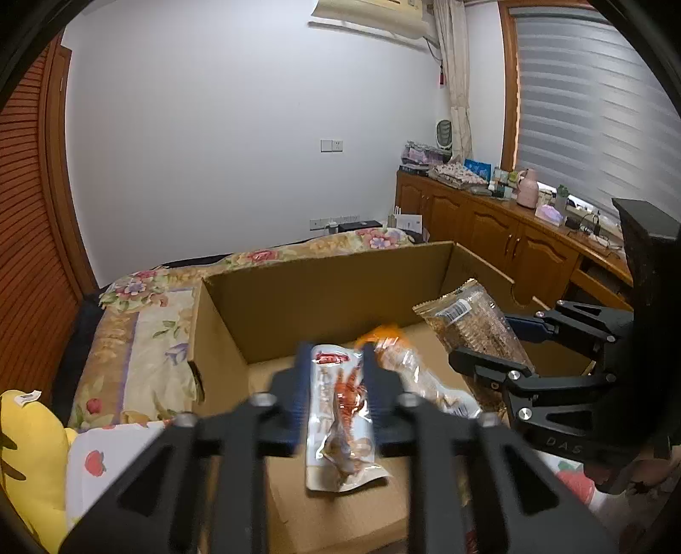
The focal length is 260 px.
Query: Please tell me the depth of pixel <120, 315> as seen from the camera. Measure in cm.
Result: roughly 65.7 cm
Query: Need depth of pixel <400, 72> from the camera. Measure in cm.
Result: roughly 154.9 cm
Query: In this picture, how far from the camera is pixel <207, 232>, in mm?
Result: roughly 1686 mm
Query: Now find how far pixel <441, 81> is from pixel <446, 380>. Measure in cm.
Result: roughly 243.6 cm
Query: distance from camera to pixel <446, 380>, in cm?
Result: roughly 27.5 cm
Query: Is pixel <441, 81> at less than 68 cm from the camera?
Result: no
